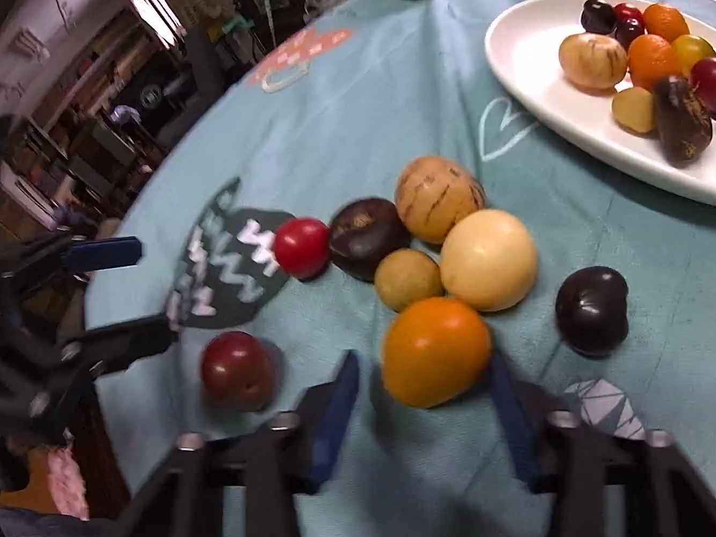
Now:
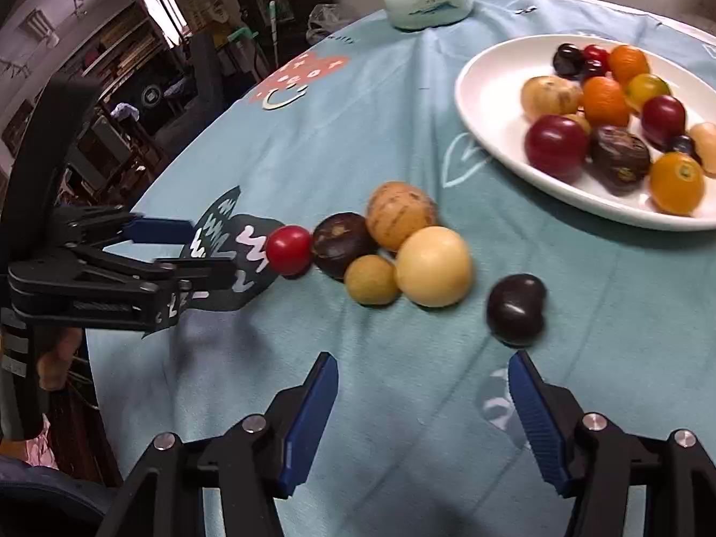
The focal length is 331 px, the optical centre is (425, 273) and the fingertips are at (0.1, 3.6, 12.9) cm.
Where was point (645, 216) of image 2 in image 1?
out of view
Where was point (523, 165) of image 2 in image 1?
[583, 131]
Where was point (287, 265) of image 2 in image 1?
[300, 265]
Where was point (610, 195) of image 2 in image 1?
[674, 167]
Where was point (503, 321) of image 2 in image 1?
[579, 326]
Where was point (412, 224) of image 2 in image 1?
[457, 207]
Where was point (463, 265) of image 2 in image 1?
[527, 258]
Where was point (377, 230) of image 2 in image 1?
[412, 217]
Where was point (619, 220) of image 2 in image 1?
[692, 196]
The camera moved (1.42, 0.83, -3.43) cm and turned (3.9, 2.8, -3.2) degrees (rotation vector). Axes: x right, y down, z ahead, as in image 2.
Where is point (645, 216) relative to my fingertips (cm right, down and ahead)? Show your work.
Same point in image 1: out of view, so can't triangulate
Depth by eye ≈ 13.2 cm
Right of the camera ≈ 10.6 cm
Down from the camera ≈ -2.7 cm
Offset = (right, down, depth) - fingertips = (10.6, -2.7, 13.2) - (0.1, 3.6, 12.9) = (10.5, -6.3, 0.3) cm
Between the fingers? no
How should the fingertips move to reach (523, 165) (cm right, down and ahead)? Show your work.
Same point in image 1: (583, 131)
Lens distortion: too large to triangulate
Depth by eye ≈ 16.2 cm
Right of the camera ≈ 5.1 cm
Down from the camera ≈ -5.7 cm
Offset = (right, down, depth) - fingertips = (5.1, -5.7, 16.2) - (0.1, 3.6, 12.9) = (5.0, -9.3, 3.3) cm
Between the fingers? no
